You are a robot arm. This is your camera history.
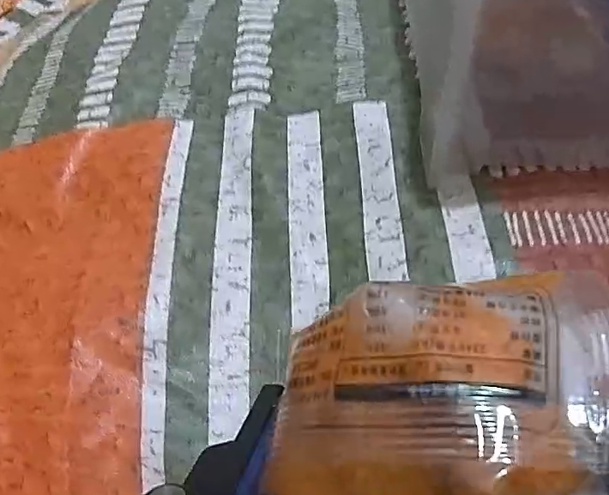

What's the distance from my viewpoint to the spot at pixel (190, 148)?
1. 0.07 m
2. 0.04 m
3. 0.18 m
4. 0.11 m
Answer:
3
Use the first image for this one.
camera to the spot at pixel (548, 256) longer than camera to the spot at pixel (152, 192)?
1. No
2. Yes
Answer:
1
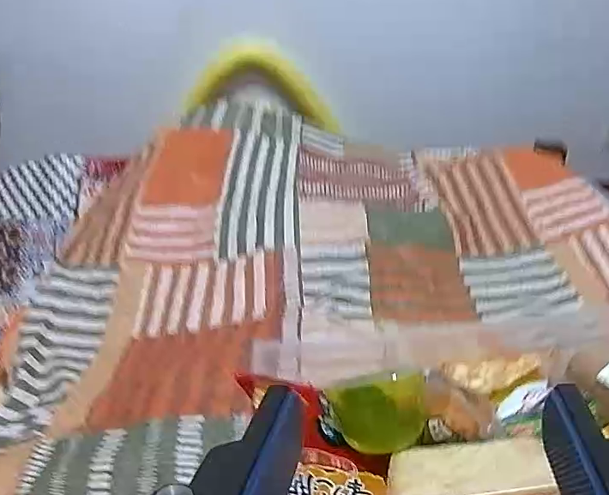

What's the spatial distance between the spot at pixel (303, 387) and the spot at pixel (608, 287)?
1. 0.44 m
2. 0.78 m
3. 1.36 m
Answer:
1
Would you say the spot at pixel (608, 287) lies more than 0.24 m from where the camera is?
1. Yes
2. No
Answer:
1
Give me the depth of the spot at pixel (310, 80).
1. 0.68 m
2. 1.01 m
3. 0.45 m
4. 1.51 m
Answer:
4
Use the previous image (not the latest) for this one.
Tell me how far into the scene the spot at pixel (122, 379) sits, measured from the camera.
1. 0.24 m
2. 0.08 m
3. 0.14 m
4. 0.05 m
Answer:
3
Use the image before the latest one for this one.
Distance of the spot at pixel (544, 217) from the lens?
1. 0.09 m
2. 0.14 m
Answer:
2
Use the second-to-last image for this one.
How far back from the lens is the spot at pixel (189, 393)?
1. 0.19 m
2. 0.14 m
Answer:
2
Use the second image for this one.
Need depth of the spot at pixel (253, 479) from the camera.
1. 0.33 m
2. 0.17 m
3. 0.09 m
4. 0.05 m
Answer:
3
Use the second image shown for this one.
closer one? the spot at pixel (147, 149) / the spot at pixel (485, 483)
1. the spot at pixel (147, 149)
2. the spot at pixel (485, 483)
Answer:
2
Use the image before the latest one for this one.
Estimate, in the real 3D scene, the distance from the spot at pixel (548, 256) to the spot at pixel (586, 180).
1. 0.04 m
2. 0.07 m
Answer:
1
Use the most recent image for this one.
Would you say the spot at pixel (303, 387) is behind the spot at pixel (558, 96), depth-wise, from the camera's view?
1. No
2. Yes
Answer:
1
